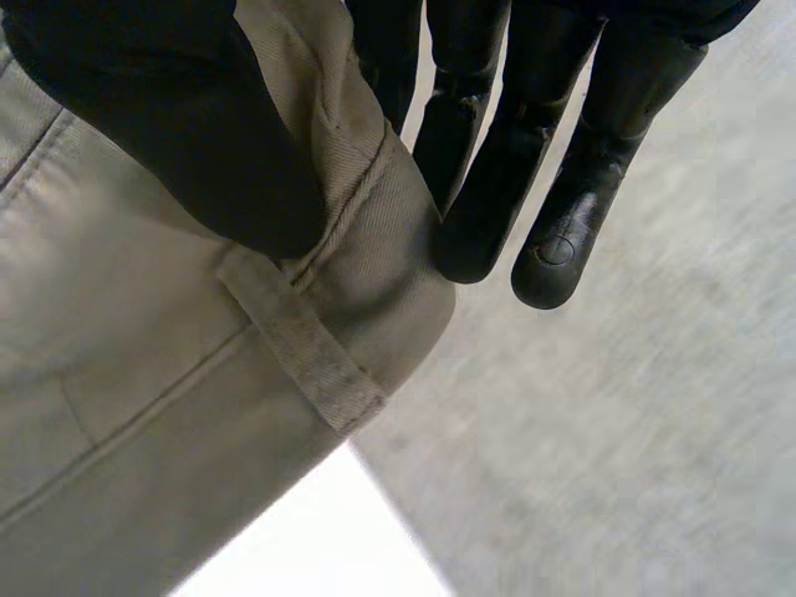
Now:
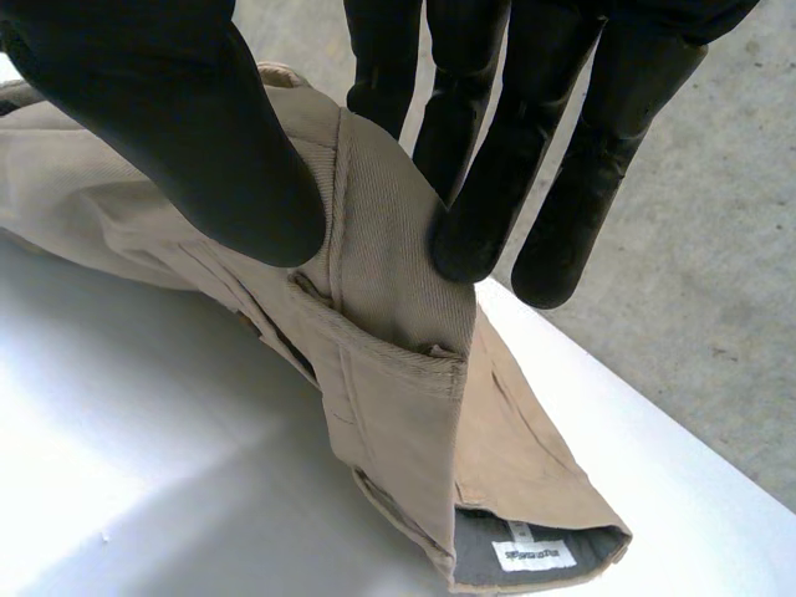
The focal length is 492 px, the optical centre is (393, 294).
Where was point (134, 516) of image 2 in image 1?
out of view
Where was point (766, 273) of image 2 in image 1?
[542, 484]
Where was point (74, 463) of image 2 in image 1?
out of view
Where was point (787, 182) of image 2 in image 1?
[568, 415]
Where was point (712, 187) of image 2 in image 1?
[516, 402]
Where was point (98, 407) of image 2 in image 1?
out of view
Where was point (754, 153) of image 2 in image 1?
[549, 385]
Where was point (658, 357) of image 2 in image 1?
[451, 534]
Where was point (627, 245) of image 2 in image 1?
[446, 430]
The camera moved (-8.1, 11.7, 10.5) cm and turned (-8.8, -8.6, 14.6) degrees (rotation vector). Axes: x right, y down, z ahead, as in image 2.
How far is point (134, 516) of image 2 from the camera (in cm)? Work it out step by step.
Same point in image 1: out of view, so can't triangulate
Depth ≈ 20.6 cm
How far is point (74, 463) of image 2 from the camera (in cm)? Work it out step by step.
Same point in image 1: out of view, so can't triangulate
Depth ≈ 21.0 cm
